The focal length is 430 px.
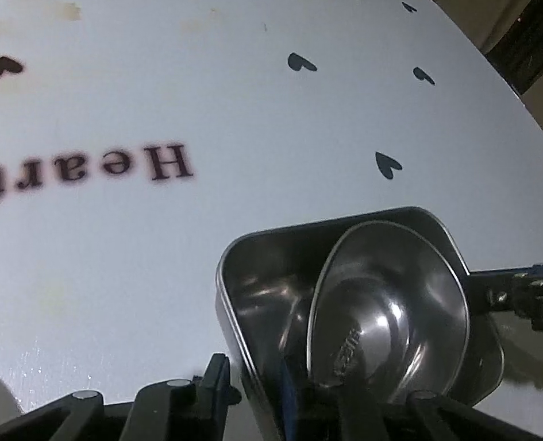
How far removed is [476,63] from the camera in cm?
49.7

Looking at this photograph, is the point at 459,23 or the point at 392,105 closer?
the point at 392,105

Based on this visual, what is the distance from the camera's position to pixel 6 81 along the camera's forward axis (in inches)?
8.71

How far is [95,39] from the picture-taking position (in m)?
0.267

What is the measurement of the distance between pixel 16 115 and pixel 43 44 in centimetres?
7.3

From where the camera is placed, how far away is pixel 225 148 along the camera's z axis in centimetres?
25.1

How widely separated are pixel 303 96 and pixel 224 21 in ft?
0.329

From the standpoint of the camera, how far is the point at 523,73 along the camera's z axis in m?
2.127

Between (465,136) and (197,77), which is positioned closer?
(197,77)

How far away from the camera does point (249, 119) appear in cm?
27.3

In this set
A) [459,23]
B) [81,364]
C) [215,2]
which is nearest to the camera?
[81,364]

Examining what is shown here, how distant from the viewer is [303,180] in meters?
0.259

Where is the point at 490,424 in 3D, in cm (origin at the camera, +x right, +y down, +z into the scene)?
(4.3, 3.8, 6.7)

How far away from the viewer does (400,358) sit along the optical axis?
0.615 feet

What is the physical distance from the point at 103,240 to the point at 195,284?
4.9 cm

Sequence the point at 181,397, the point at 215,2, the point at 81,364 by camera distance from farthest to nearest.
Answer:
the point at 215,2, the point at 81,364, the point at 181,397

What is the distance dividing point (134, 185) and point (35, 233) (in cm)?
5.8

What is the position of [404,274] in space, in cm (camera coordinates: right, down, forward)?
(6.2, 2.4, 19.1)

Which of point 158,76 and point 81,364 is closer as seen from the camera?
point 81,364

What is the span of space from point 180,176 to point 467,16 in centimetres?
277.9

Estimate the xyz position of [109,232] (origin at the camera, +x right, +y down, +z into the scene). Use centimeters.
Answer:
(-7.8, 0.5, 19.6)

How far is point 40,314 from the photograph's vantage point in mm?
163

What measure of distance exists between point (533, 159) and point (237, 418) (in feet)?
1.392
